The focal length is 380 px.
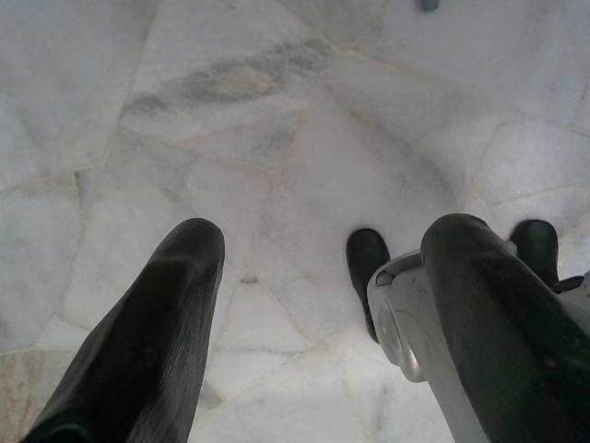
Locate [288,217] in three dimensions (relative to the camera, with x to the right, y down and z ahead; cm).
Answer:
(-1.7, -0.5, 62.7)

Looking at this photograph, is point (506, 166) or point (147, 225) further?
point (147, 225)

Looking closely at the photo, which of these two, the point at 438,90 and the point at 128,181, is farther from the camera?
the point at 128,181

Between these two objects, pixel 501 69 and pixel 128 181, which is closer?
pixel 501 69

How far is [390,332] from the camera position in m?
0.394

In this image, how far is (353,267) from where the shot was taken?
599 millimetres

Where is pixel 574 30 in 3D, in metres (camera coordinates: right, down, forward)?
(0.428, -0.294, 0.583)

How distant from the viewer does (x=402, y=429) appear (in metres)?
0.623

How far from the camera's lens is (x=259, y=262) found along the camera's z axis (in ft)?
2.084

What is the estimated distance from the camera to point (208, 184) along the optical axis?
639 millimetres

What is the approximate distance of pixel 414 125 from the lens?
605 mm

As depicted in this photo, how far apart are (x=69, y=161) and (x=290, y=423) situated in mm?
600

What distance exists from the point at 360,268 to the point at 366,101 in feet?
0.875

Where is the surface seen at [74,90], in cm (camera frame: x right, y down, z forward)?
(-39.7, -22.9, 66.3)

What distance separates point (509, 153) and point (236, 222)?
1.493 feet

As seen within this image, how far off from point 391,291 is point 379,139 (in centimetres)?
34.0

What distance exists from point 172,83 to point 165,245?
2.061 feet

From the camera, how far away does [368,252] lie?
593 mm

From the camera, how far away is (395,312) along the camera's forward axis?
0.314m

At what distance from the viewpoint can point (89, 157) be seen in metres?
0.663

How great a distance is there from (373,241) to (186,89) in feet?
1.320
